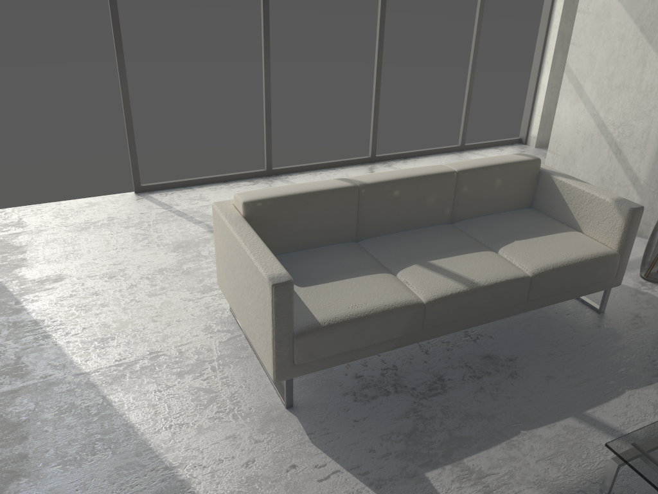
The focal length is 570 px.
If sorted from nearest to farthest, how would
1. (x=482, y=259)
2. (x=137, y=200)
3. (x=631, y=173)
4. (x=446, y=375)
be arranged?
(x=446, y=375) < (x=482, y=259) < (x=631, y=173) < (x=137, y=200)

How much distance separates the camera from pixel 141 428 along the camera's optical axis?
7.06 feet

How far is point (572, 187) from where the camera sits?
297 cm

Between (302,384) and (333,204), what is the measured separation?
82 cm

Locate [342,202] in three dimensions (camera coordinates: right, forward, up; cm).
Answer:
(6, 266, 21)

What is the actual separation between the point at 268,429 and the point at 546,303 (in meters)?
1.43

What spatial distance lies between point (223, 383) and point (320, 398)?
0.42m

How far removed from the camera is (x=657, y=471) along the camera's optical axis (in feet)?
5.90

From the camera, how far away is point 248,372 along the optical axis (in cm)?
245

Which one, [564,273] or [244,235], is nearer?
[244,235]

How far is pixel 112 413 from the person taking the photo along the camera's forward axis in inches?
87.1

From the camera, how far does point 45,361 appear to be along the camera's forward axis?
2482 mm

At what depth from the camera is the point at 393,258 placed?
263 cm

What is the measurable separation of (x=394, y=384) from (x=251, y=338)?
632 mm

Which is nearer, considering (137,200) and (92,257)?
(92,257)

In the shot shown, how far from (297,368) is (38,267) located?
1854mm

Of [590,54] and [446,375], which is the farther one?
[590,54]

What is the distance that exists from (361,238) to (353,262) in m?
0.27

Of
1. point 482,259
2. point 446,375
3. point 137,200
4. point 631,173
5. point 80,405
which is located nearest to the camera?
point 80,405

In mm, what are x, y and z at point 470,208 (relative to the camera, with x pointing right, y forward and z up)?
(754, 3034, 204)

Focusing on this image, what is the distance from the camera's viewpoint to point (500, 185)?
3.05m

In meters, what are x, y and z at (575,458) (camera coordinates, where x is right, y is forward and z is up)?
(0.90, 2.08, -0.77)

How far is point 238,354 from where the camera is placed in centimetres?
256
